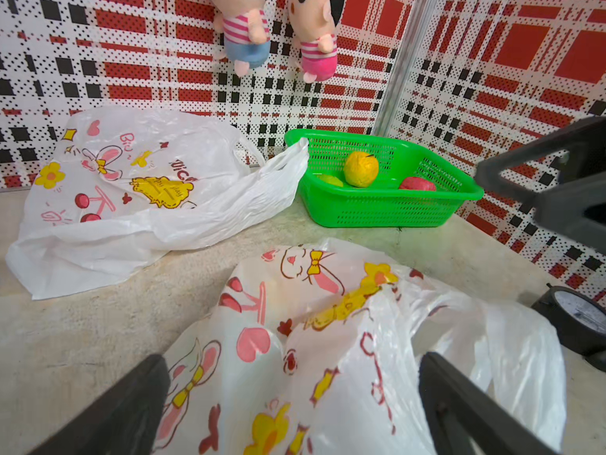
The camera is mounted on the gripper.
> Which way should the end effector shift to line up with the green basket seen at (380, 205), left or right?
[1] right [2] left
[1] right
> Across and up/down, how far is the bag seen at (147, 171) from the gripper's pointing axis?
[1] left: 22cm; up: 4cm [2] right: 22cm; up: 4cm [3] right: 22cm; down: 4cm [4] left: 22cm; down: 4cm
[4] left: 22cm; down: 4cm
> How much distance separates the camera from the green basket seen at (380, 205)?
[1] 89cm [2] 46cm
[2] 46cm
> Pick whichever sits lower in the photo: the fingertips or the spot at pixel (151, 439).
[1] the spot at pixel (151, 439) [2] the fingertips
[1] the spot at pixel (151, 439)
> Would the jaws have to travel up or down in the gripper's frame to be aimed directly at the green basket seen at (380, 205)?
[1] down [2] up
[1] down
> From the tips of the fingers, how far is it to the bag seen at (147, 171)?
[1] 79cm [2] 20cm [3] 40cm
[3] 40cm
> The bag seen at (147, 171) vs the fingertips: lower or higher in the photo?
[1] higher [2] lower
[1] higher
